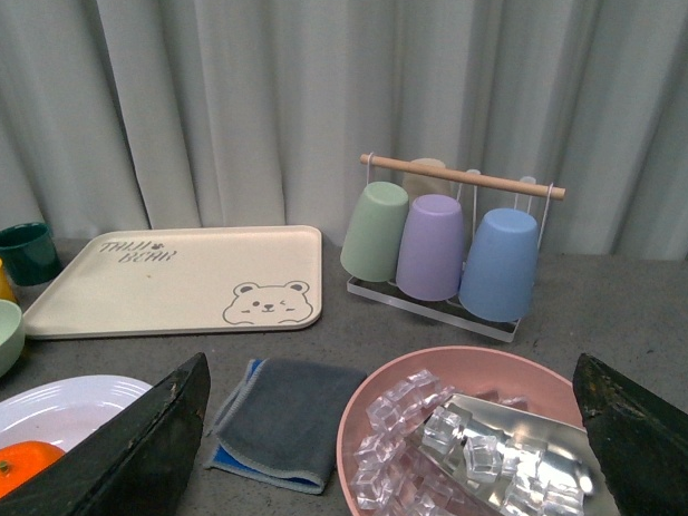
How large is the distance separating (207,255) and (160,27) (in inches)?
12.95

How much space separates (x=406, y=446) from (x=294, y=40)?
541mm

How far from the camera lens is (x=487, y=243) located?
18.08 inches

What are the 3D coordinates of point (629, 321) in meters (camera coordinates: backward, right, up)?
(-0.570, 0.372, -0.083)

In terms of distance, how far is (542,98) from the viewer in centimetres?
62.0

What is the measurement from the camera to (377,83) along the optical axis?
0.626m

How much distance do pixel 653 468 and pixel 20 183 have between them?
88.2 cm

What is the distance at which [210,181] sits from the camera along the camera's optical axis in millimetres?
727

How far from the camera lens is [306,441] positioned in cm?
39.5

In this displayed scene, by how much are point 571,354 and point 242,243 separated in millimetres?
512

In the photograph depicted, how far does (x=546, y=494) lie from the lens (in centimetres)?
27.8

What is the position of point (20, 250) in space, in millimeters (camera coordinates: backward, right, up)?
(-622, -456, 11)

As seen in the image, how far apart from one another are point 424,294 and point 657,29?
46.1 centimetres

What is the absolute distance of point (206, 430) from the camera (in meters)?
0.422

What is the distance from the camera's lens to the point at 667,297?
2.026 feet

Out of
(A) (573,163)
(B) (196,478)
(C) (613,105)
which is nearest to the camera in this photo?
(B) (196,478)

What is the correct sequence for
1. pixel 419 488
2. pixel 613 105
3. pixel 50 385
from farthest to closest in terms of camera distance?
1. pixel 613 105
2. pixel 50 385
3. pixel 419 488

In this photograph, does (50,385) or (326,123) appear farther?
(326,123)

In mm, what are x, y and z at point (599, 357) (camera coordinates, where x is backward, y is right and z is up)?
(-512, 299, -116)

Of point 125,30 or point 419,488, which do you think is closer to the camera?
point 419,488

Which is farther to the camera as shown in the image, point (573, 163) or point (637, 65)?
point (573, 163)

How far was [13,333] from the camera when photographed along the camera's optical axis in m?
0.473

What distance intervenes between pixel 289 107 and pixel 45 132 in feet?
1.244
